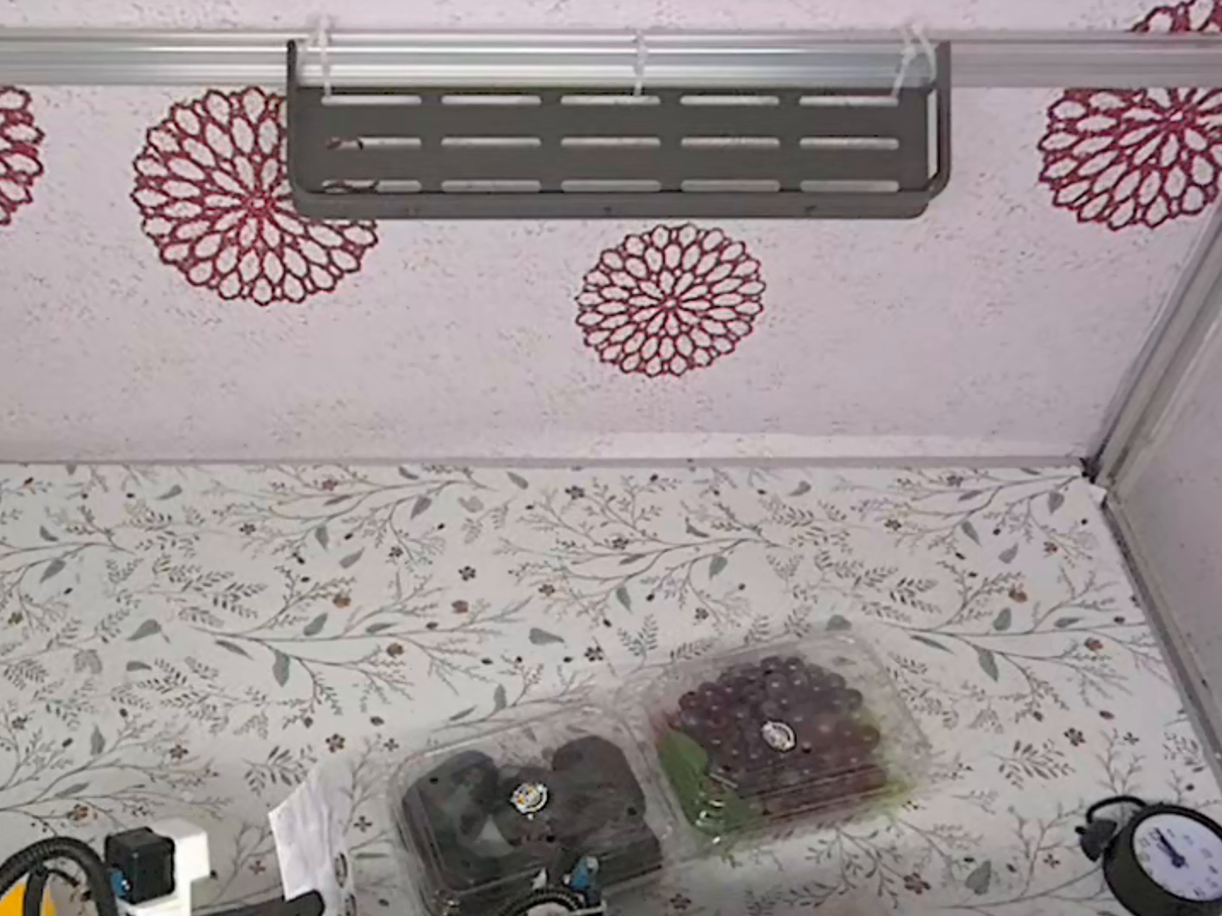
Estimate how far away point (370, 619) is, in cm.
112.7
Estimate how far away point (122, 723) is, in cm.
105.3
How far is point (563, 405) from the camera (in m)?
1.240
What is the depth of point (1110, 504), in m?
1.280
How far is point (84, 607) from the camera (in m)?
1.131
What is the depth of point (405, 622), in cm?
112.6
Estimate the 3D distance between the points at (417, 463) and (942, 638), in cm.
50.8
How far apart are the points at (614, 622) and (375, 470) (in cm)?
28.8
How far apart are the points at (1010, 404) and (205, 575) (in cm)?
79.1
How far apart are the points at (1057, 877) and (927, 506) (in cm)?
39.1
